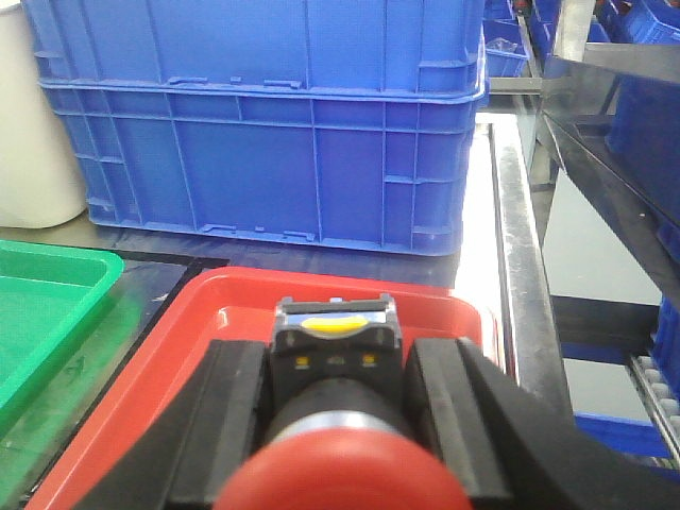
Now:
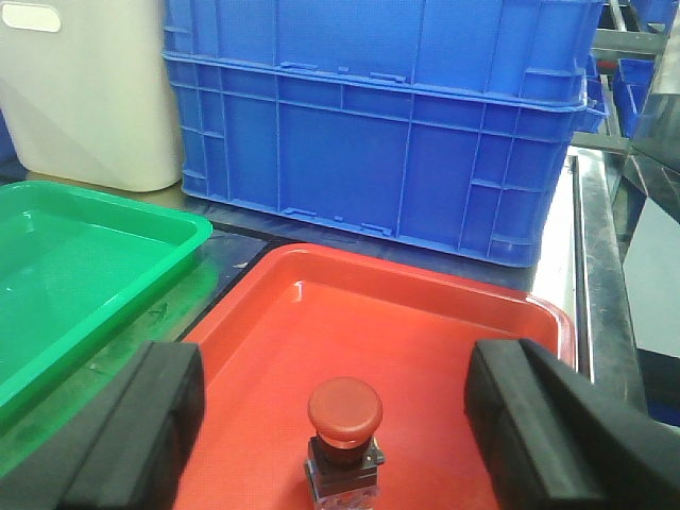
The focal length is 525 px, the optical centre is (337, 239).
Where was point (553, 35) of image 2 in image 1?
[440, 26]
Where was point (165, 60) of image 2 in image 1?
[43, 88]
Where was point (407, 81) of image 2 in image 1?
[303, 86]
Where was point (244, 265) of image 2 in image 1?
[165, 297]
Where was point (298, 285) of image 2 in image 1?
[222, 312]
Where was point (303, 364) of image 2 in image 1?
hidden
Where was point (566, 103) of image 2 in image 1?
[463, 93]
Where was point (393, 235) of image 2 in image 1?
[317, 239]
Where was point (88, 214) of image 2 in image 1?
out of view
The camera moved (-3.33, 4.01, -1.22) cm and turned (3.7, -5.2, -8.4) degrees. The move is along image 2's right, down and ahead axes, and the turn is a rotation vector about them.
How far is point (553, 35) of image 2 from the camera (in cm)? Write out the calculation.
In image 1: (440, 26)
Lens distortion: small
Corrected for the turn = (440, 26) rotated by (-3.7, 5.2, 8.4) degrees = (515, 80)
Parallax in y = 80 - 35 = 45 px
Pixels from centre = 80 - 239 = -159 px
Depth = (focal length * move down - pixels from centre * move ahead) / parallax = (525 * 4.01 - (-159) * (-1.22)) / 45 = (2105.25 - 193.98) / 45 = 1911.27 / 45 = 42.5 cm
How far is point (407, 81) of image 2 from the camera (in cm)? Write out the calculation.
In image 1: (303, 86)
Lens distortion: small
Corrected for the turn = (303, 86) rotated by (-3.7, 5.2, 8.4) degrees = (371, 122)
Parallax in y = 122 - 81 = 41 px
Pixels from centre = 122 - 239 = -117 px
Depth = (focal length * move down - pixels from centre * move ahead) / parallax = (525 * 4.01 - (-117) * (-1.22)) / 41 = (2105.25 - 142.74) / 41 = 1962.51 / 41 = 47.9 cm
